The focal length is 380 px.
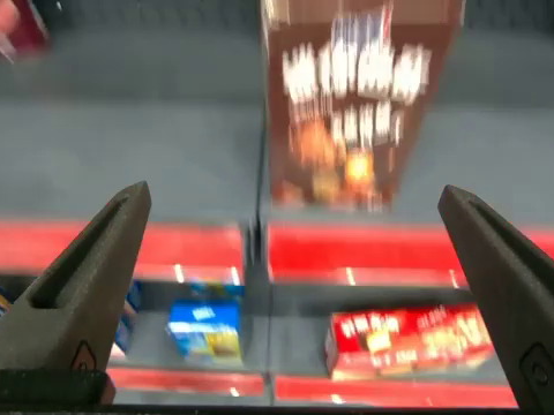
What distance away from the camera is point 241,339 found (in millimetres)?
573

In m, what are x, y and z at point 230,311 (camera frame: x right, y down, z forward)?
(-0.066, 0.147, 0.528)

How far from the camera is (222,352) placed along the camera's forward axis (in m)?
0.568

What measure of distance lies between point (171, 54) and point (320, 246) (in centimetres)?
30.1

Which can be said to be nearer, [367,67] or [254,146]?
[367,67]

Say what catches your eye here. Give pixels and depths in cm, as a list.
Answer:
- brown box (359, 104): 21.2 cm

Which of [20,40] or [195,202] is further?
[20,40]

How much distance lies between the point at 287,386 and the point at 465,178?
0.439 m

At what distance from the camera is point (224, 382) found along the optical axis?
23.23 inches

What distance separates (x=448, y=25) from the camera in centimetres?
17.6

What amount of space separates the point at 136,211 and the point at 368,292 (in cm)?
60.4

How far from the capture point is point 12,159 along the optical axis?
0.326 meters

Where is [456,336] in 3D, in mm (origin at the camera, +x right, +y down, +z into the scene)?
(246, 177, 519)

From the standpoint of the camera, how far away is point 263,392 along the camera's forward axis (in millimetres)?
601

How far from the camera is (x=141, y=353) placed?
0.596 metres

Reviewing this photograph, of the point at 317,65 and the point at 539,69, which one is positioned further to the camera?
the point at 539,69

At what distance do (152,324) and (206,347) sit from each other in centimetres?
12.3

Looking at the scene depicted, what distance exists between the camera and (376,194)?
10.70 inches
